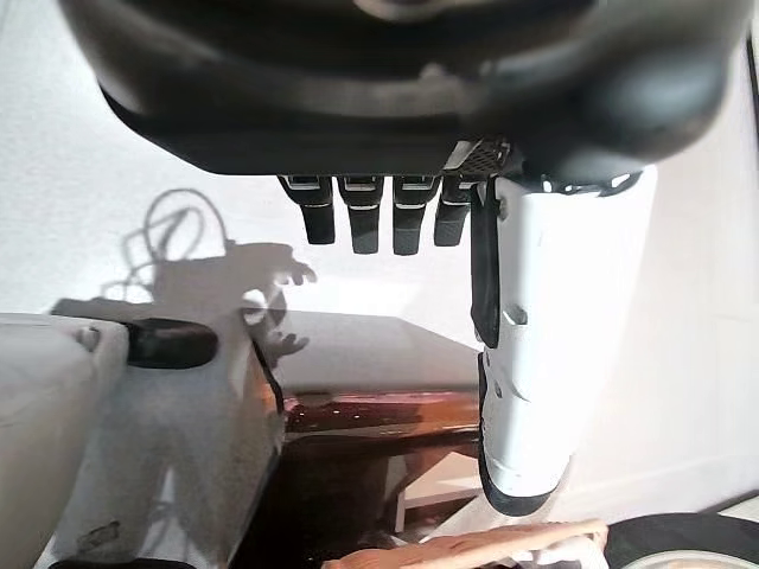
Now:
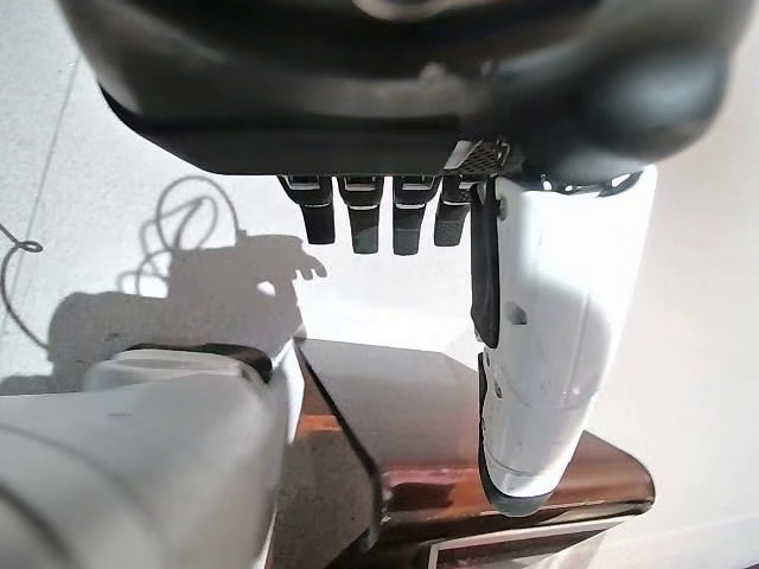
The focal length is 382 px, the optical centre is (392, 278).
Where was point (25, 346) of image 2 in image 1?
out of view
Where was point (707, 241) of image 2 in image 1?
[654, 200]
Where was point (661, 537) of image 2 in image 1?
[621, 484]
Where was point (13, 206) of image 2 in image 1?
out of view
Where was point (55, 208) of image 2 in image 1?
out of view
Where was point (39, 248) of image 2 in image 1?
out of view
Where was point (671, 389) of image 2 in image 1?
[625, 343]
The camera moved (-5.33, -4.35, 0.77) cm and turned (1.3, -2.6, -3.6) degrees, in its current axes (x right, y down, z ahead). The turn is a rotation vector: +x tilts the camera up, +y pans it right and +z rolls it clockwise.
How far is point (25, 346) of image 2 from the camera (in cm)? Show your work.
In image 1: out of view, so can't triangulate
Depth ~ 44.4 cm
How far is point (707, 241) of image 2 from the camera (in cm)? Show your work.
In image 1: (654, 200)
Lens distortion: small
With the camera's turn undone = (654, 200) rotated by (-1.3, 2.6, 3.6) degrees = (684, 224)
Disparity in x = 684 - 707 = -23 px
Pixels from centre = 684 - 392 = 292 px
Depth = (focal length * move right - pixels from centre * move ahead) / disparity = (382 * (-5.33) - 292 * 0.77) / (-23) = (-2036.06 - 224.84) / (-23) = -2260.9 / (-23) = 98.3 cm
